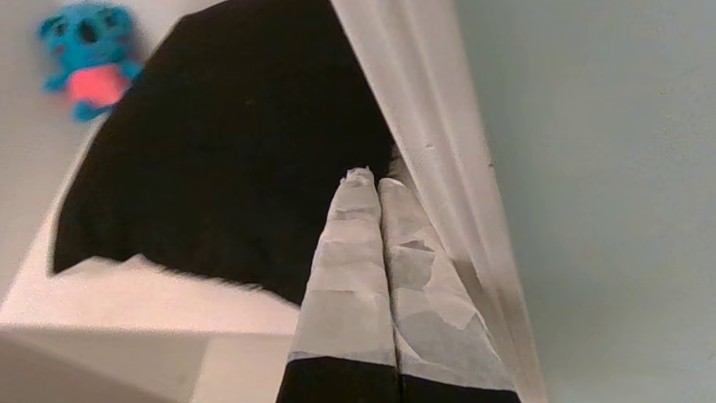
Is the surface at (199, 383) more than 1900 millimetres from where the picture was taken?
No.
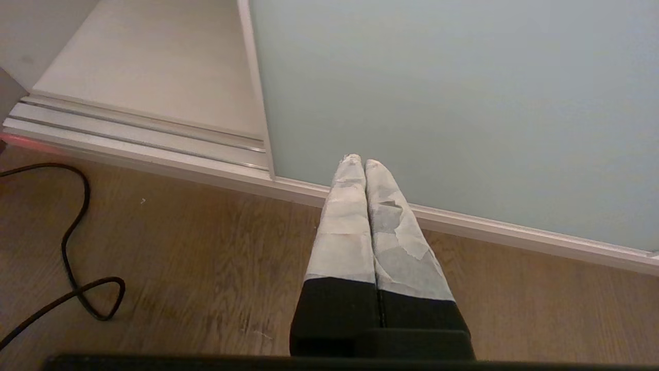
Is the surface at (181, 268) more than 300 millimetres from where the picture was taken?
Yes.
